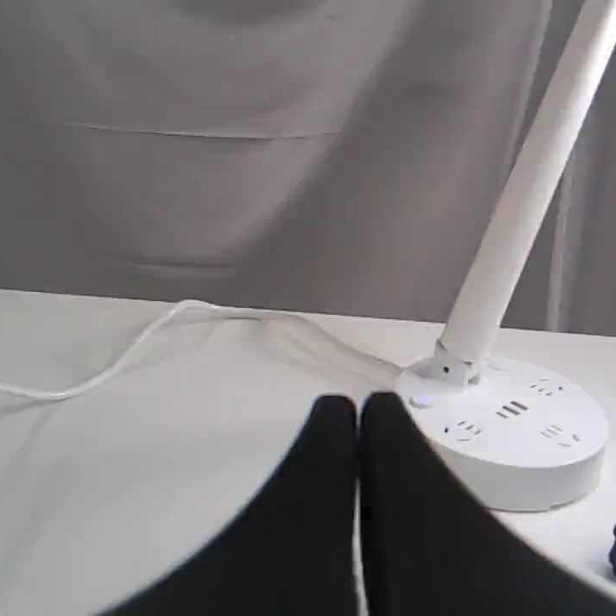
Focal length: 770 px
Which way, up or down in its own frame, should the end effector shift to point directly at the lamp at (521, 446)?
Down
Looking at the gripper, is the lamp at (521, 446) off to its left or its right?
Right
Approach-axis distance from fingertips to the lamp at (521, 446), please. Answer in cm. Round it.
30 centimetres
